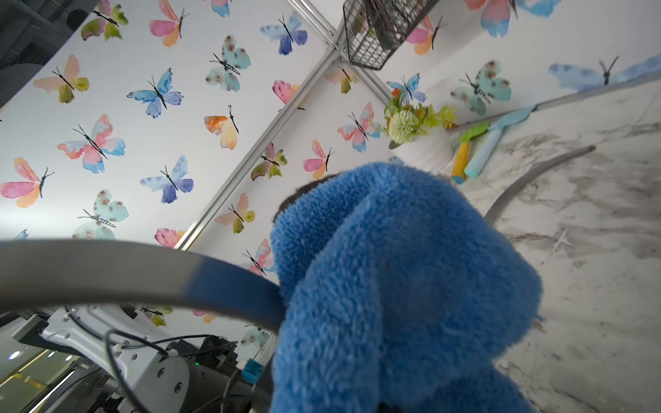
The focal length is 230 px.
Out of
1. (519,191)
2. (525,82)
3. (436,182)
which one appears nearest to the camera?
(436,182)

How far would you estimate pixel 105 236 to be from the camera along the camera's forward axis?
0.665 meters

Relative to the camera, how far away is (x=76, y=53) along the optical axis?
624 mm

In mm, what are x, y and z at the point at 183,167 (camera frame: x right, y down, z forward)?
(-453, -106, 703)

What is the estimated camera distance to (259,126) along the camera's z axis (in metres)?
0.730

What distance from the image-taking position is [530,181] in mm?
343

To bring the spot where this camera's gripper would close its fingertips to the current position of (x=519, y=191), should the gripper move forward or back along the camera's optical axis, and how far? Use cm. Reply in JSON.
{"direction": "forward", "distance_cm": 25.3}

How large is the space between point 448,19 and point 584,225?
418mm

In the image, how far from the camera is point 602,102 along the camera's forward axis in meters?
0.328

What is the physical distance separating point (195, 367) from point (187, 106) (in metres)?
0.715

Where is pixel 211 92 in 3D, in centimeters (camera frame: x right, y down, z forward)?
(-36.5, -31.9, 69.7)

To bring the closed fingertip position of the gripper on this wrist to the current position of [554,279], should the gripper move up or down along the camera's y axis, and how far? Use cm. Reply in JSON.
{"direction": "down", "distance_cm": 2.4}

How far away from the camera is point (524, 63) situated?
16.73 inches

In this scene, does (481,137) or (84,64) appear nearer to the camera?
(481,137)

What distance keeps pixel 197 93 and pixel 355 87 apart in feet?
1.608

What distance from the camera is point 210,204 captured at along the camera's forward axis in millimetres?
671

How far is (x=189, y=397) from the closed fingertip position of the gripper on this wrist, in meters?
0.157

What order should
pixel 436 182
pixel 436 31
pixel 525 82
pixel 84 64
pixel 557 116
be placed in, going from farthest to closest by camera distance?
pixel 84 64 → pixel 436 31 → pixel 525 82 → pixel 557 116 → pixel 436 182

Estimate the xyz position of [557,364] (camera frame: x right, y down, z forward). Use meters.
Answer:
(0.203, 0.134, 0.207)

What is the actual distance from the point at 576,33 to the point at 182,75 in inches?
34.62

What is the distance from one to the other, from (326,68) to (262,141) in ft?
0.950

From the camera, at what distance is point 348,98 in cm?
76.9

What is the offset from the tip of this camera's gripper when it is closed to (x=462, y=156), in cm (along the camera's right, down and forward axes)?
(27.3, -14.6, 38.8)

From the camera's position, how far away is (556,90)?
41.8 centimetres

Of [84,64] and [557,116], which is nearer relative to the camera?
[557,116]

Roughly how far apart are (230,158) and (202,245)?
0.274 metres

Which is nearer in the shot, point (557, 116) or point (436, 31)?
point (557, 116)
